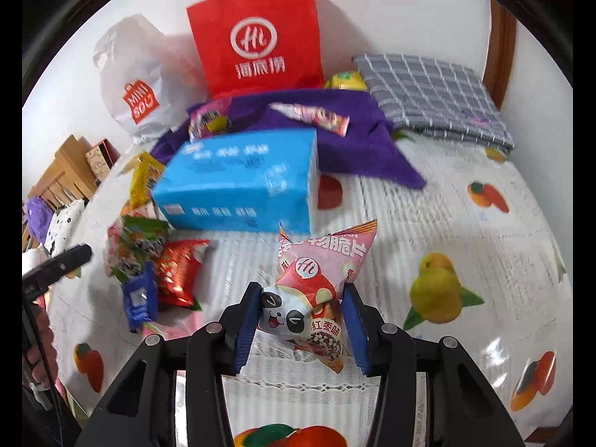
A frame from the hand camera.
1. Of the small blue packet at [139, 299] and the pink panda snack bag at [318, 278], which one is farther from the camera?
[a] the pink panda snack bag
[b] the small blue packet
[b]
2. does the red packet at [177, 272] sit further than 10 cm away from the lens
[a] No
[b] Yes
[b]
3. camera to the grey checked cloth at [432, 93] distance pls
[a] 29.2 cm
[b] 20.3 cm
[a]
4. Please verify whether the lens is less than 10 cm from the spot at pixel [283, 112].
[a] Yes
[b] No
[b]
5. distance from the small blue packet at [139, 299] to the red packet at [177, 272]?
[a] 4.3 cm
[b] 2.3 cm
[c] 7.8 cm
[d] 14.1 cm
[a]
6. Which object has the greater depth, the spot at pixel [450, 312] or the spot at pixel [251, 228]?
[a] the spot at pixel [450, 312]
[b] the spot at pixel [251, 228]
[b]
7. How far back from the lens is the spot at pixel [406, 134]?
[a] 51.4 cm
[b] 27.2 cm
[b]
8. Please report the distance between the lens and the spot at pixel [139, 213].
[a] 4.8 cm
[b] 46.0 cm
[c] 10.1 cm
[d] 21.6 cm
[d]
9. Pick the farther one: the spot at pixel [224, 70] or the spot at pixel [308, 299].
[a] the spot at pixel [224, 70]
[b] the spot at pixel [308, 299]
[a]
